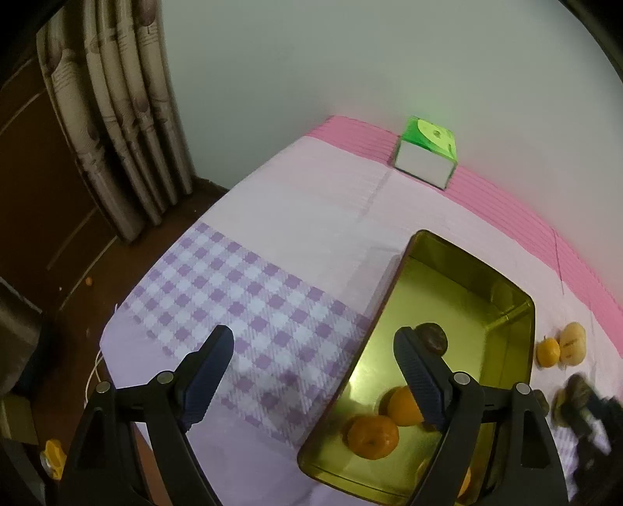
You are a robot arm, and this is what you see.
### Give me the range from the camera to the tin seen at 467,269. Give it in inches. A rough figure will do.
9 in

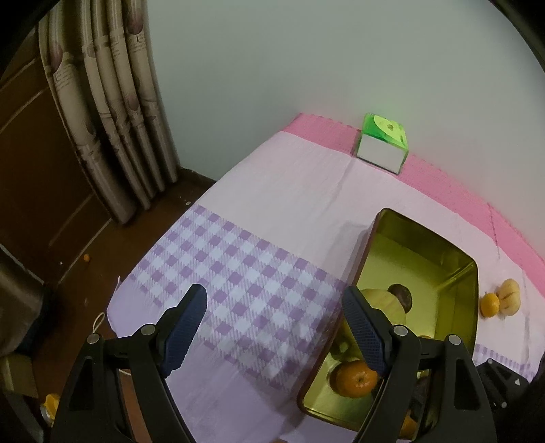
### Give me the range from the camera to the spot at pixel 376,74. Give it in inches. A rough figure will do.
12 in

